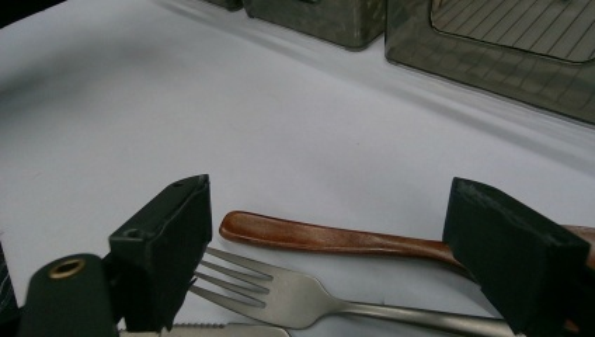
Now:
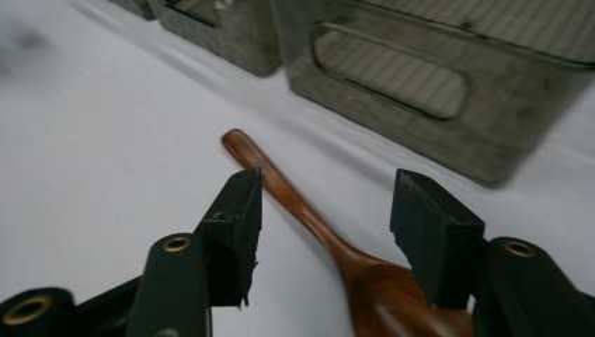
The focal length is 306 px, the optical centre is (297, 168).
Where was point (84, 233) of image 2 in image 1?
hidden
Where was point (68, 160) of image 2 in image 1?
[175, 124]
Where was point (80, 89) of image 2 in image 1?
[177, 67]
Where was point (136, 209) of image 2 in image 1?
[249, 162]
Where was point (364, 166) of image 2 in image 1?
[478, 122]
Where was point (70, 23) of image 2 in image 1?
[159, 17]
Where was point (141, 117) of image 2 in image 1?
[239, 87]
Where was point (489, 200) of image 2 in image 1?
out of view
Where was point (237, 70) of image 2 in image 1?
[329, 47]
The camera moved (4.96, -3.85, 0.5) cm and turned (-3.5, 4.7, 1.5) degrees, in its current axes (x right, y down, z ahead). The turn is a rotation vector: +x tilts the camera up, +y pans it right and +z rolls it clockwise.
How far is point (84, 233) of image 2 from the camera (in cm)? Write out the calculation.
In image 1: hidden, so can't triangulate
Depth by eye ≈ 17.5 cm
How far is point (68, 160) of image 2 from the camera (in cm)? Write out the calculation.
In image 1: (175, 124)
Lens distortion: small
Without the rotation = (175, 124) rotated by (3.5, -4.7, -1.5) degrees = (142, 106)
Parallax in x = 142 - 68 = 74 px
Pixels from centre = 142 - 297 = -155 px
Depth = (focal length * move right - pixels from centre * move ahead) / parallax = (306 * 4.96 - (-155) * 0.5) / 74 = (1517.76 - (-77.5)) / 74 = 1595.26 / 74 = 21.6 cm
